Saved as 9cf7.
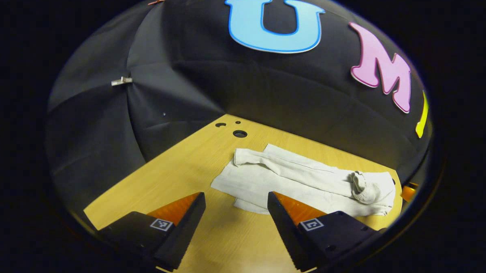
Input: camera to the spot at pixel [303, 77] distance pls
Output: 0.341m.
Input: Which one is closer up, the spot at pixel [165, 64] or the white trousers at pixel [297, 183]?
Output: The white trousers at pixel [297, 183].
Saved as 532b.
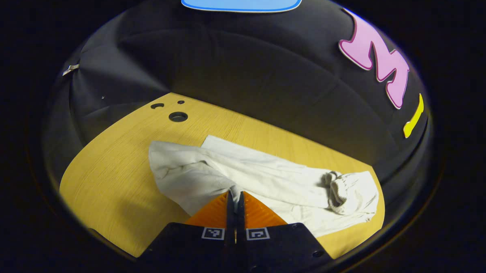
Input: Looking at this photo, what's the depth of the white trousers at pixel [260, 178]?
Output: 0.217m.
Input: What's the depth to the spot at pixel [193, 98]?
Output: 0.422m.
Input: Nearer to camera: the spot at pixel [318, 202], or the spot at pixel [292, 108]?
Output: The spot at pixel [318, 202].
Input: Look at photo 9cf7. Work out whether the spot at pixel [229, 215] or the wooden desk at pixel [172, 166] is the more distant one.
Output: The wooden desk at pixel [172, 166].
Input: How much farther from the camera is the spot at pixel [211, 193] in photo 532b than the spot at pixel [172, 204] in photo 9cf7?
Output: 0.034m.
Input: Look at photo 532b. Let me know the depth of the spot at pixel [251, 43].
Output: 0.219m.
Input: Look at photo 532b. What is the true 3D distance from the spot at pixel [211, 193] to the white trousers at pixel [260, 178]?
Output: 0.107m.
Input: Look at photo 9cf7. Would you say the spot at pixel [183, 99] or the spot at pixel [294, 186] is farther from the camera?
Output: The spot at pixel [183, 99].
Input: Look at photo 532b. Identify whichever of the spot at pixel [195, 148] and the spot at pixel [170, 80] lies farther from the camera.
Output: The spot at pixel [170, 80].
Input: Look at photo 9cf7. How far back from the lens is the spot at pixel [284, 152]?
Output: 0.405m.
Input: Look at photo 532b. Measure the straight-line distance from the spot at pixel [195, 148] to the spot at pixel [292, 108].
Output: 0.291m.
